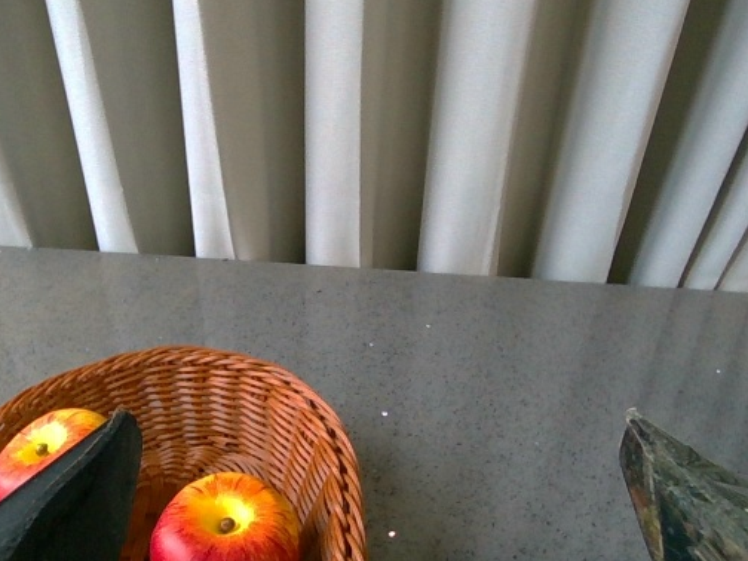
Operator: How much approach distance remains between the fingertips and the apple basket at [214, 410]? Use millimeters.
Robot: About 243 mm along the axis.
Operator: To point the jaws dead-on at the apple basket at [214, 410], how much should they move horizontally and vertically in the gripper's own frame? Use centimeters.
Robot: The gripper should go 8.2 cm to the left and 19.9 cm down.
